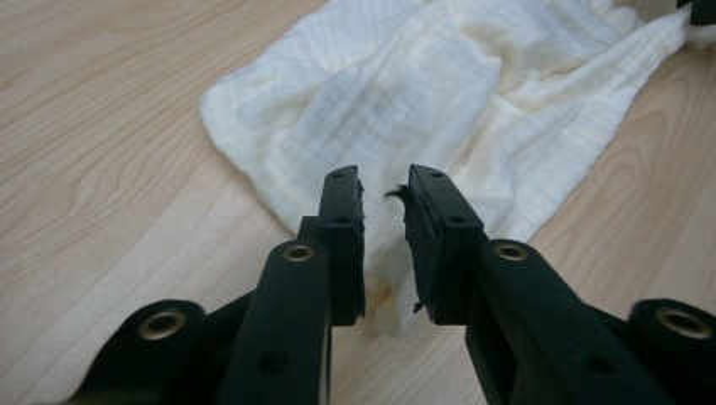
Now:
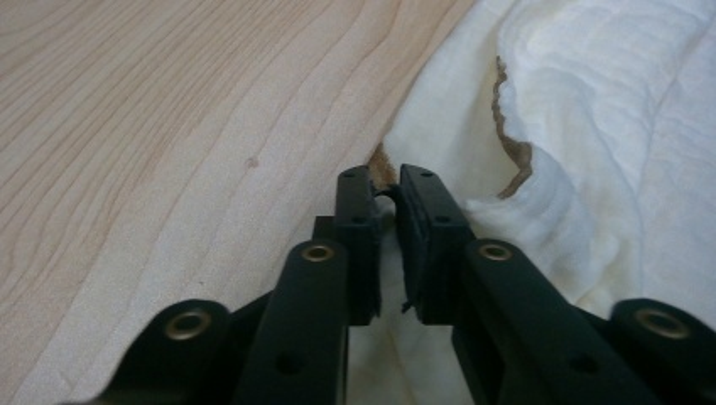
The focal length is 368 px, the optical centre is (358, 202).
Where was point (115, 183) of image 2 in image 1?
[200, 144]
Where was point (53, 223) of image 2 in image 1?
[151, 163]
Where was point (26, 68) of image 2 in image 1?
[146, 56]
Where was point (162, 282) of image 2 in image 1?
[225, 216]
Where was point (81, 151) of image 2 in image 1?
[178, 118]
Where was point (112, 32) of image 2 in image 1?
[212, 43]
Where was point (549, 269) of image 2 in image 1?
hidden
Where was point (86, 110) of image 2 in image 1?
[186, 92]
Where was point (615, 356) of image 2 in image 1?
on the gripper
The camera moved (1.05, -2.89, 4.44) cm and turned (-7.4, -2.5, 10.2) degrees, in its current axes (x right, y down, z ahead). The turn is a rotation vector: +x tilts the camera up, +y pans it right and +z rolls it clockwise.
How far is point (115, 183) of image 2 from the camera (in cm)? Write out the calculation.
Match in image 1: (200, 144)
Lens distortion: small
With the camera's turn undone = (200, 144) rotated by (7.4, 2.5, -10.2) degrees = (203, 124)
Disparity in x = 203 - 115 = 88 px
Pixels from centre = 203 - 358 = -155 px
Depth = (focal length * move right - pixels from centre * move ahead) / disparity = (368 * 1.05 - (-155) * 4.44) / 88 = (386.4 - (-688.2)) / 88 = 1074.6 / 88 = 12.2 cm
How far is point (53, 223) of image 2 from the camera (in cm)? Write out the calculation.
Match in image 1: (151, 163)
Lens distortion: small
With the camera's turn undone = (151, 163) rotated by (7.4, 2.5, -10.2) degrees = (161, 152)
Disparity in x = 161 - 53 = 108 px
Pixels from centre = 161 - 358 = -197 px
Depth = (focal length * move right - pixels from centre * move ahead) / disparity = (368 * 1.05 - (-197) * 4.44) / 108 = (386.4 - (-874.68)) / 108 = 1261.08 / 108 = 11.7 cm
